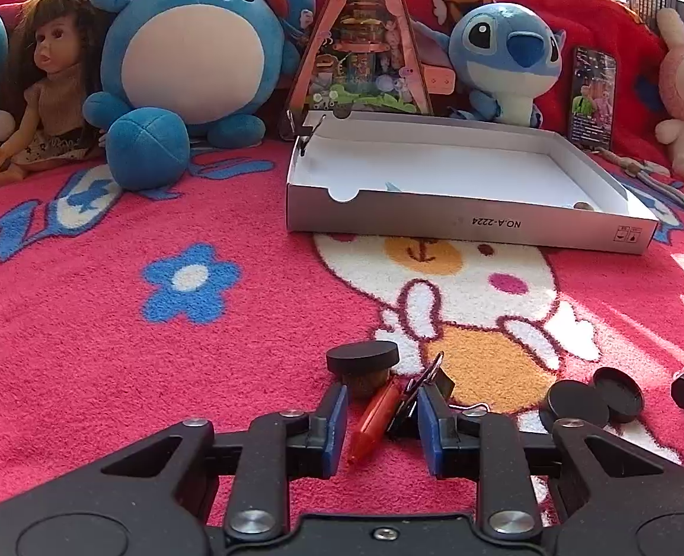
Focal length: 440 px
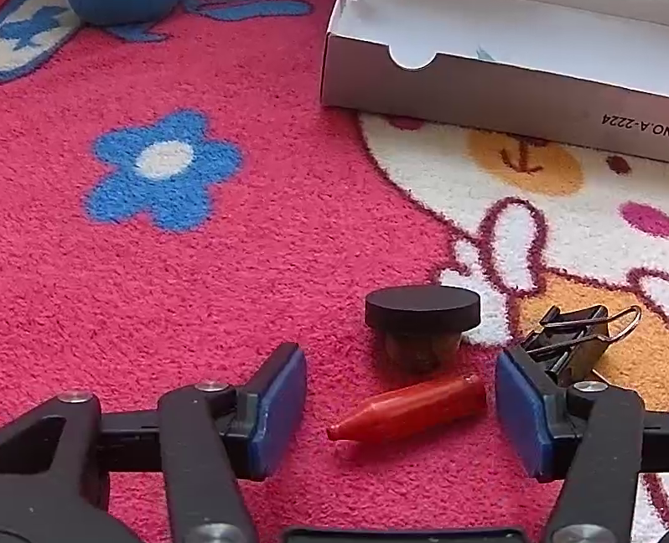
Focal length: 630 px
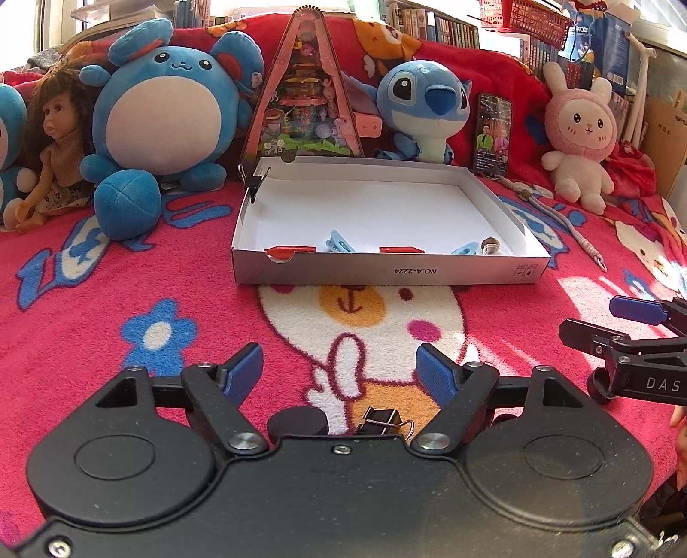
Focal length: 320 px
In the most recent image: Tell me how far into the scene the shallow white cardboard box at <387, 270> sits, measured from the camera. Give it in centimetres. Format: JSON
{"value_cm": 25.9}
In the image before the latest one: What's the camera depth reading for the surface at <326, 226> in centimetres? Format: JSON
{"value_cm": 22.3}
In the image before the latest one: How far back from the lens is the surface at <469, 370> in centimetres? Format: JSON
{"value_cm": 16.5}
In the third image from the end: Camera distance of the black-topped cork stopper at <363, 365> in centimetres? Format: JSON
{"value_cm": 18.9}
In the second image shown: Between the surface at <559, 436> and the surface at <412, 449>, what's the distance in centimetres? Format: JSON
{"value_cm": 6.8}
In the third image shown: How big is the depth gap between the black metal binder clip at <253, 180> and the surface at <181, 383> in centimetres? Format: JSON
{"value_cm": 24.8}
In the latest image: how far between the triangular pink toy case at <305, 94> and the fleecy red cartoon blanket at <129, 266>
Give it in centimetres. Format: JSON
{"value_cm": 30.5}
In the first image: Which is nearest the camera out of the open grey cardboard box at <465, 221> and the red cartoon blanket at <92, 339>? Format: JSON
{"value": "red cartoon blanket"}
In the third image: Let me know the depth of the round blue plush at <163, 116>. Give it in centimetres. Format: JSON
{"value_cm": 29.7}
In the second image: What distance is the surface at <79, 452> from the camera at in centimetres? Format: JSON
{"value_cm": 8.3}
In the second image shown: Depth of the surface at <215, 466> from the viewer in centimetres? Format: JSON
{"value_cm": 8.0}
